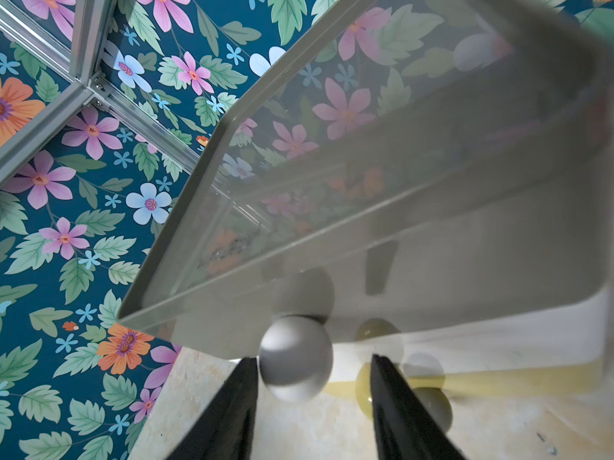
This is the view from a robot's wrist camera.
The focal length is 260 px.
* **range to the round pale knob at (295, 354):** 91 millimetres.
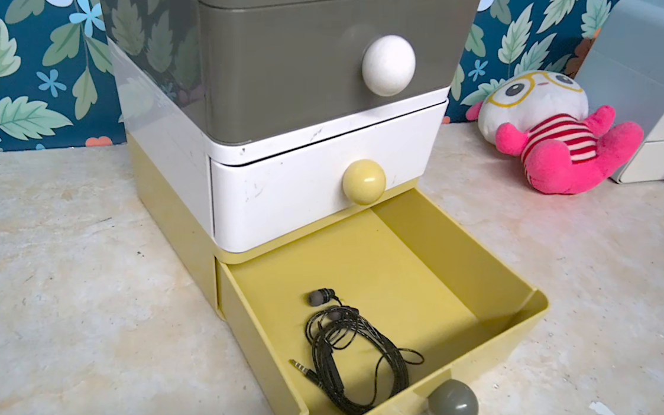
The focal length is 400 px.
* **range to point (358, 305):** 331 millimetres.
